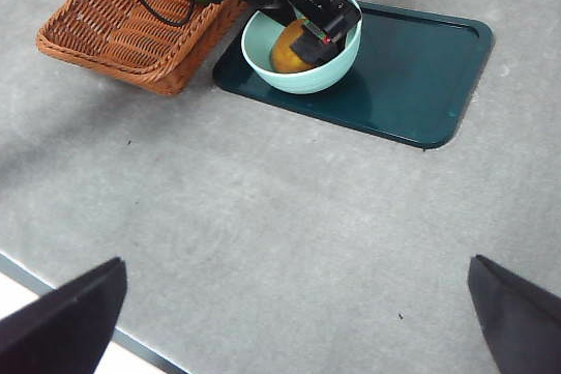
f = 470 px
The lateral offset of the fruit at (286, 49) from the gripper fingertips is 1.1cm left.
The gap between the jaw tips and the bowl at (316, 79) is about 32.5cm.
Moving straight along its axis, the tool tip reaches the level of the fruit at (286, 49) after 36.2cm.
